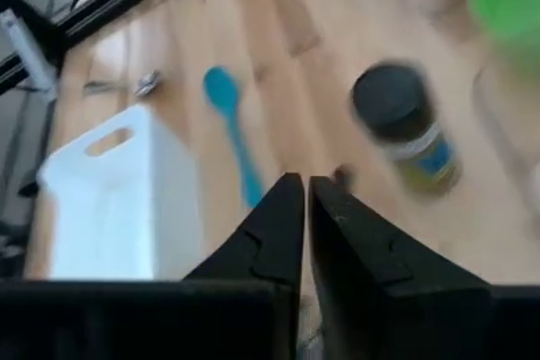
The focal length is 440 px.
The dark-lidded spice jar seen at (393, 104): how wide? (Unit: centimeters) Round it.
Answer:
roughly 3 centimeters
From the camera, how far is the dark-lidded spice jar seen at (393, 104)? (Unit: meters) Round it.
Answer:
Estimated at 0.24 meters.
